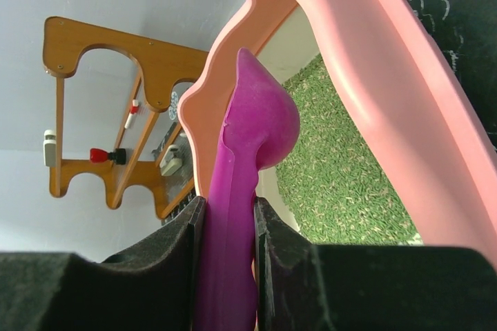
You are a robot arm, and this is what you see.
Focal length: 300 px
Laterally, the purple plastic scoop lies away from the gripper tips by 17mm to the right.
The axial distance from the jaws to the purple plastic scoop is 41mm.
